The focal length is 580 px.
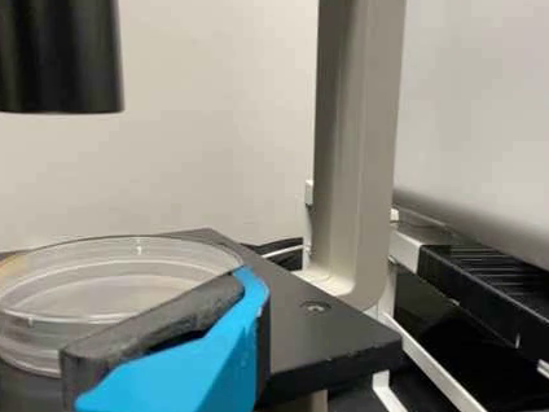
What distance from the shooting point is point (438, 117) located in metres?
0.44

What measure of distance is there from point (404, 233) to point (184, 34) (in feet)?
2.56

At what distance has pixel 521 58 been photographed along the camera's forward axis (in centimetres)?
33.9

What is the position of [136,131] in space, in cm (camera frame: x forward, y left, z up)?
(115.3, 27.1, 14.6)

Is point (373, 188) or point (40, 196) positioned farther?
point (40, 196)

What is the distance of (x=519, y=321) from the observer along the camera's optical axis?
0.32 m

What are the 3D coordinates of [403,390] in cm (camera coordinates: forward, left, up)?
(57.9, -12.9, -18.5)

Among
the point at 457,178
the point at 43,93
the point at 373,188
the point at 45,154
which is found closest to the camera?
the point at 43,93

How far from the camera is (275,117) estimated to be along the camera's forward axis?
1.22 m

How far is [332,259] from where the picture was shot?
0.31 m

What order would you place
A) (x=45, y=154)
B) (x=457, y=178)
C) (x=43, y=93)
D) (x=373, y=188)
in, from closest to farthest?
(x=43, y=93), (x=373, y=188), (x=457, y=178), (x=45, y=154)

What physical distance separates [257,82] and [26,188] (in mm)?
496

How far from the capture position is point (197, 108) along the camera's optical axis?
3.849 ft

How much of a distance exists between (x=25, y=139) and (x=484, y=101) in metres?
0.95

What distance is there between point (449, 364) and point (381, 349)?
0.28 m

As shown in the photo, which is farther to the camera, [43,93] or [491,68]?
[491,68]

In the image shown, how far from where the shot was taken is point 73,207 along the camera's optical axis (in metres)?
1.15

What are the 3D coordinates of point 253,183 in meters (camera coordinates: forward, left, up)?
(1.237, 0.045, 0.048)

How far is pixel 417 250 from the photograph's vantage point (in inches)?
18.32

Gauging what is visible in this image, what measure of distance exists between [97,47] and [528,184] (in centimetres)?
24.6

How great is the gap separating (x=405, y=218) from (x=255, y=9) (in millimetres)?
756

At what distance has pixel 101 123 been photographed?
3.721 ft

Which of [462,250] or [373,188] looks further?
[462,250]
